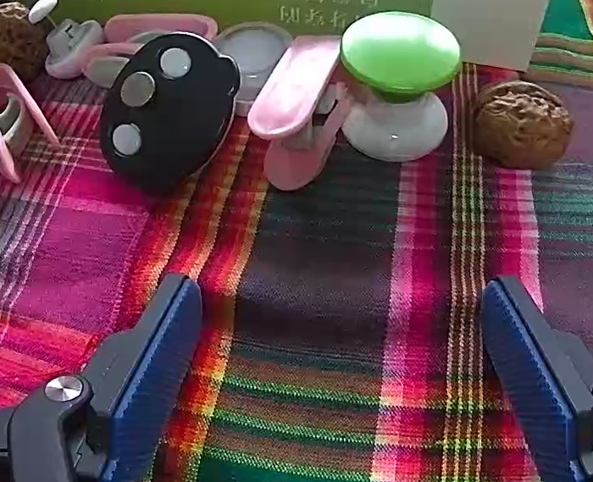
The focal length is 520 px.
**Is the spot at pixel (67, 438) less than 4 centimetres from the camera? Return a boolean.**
False

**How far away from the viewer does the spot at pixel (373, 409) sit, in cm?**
Approximately 11.3 centimetres.

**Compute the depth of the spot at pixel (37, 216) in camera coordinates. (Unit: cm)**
Approximately 14.5 centimetres.

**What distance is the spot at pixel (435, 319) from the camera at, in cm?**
Approximately 12.3 centimetres.

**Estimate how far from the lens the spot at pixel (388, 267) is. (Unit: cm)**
Approximately 13.1 centimetres.

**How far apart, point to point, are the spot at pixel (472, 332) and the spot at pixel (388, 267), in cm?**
Approximately 2.7 centimetres.

